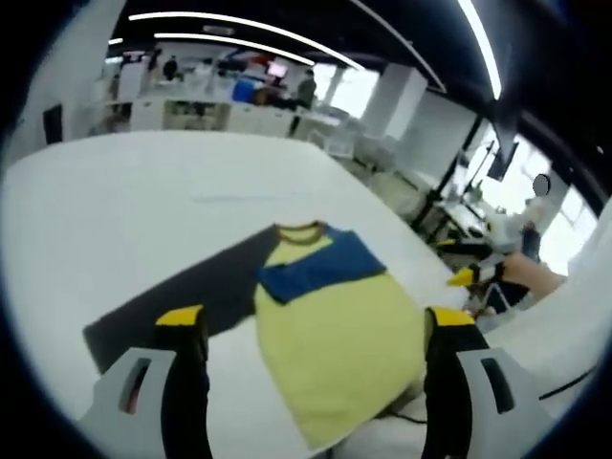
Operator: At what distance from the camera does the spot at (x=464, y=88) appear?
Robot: 280.9 cm
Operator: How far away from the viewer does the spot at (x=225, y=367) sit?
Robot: 20.4 cm
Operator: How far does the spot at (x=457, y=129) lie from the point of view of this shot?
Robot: 346.1 cm
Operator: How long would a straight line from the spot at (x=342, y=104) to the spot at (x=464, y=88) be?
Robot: 378.3 cm
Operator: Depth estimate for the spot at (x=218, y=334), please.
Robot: 23.9 cm
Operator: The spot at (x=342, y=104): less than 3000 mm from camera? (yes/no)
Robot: no
